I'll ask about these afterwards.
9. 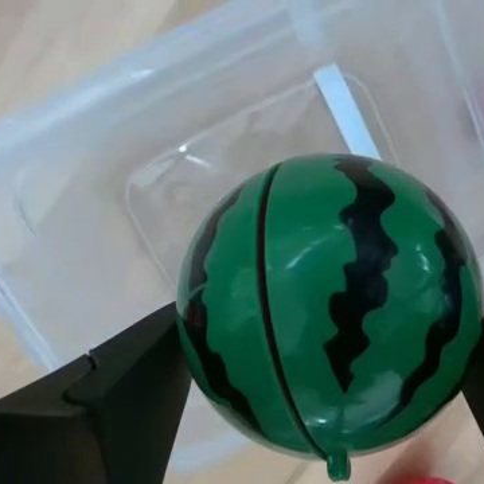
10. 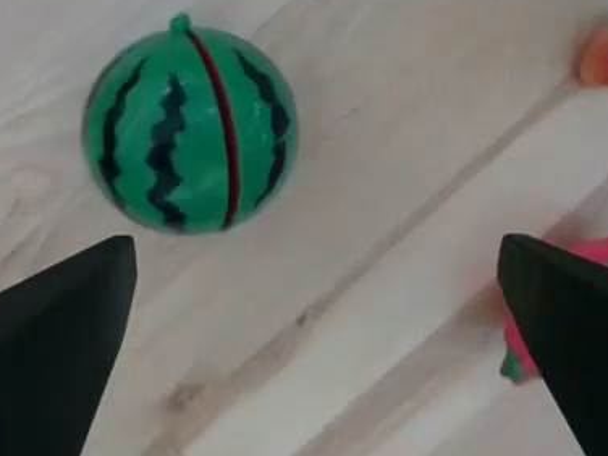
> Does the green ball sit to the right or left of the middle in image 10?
left
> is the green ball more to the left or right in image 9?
right
